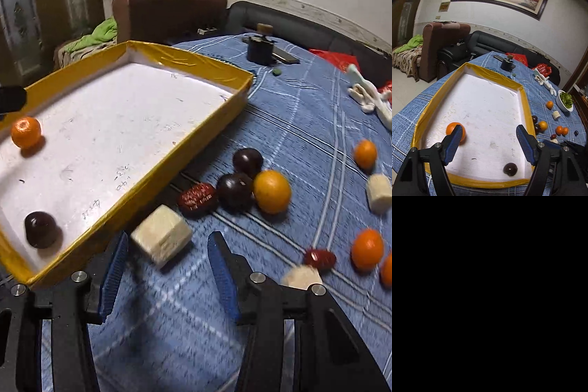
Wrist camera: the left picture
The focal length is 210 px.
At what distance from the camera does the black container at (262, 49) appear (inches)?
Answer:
Around 14 in.
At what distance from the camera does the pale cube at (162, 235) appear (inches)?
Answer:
Around 5 in.
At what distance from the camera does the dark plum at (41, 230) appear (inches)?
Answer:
Around 5 in.
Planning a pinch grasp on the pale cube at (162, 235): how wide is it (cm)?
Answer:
Approximately 3 cm.
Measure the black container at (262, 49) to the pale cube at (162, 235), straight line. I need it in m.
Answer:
I'd say 0.42 m.
